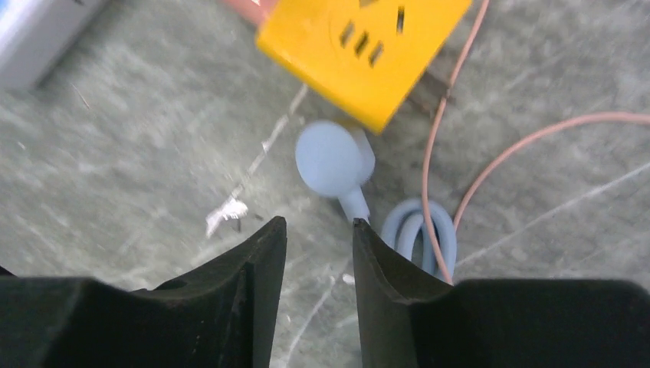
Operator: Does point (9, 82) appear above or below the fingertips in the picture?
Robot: above
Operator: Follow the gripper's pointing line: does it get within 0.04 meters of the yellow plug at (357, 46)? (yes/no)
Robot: no
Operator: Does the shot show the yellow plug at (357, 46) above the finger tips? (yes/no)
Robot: yes
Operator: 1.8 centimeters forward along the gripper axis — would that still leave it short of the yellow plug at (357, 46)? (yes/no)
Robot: yes
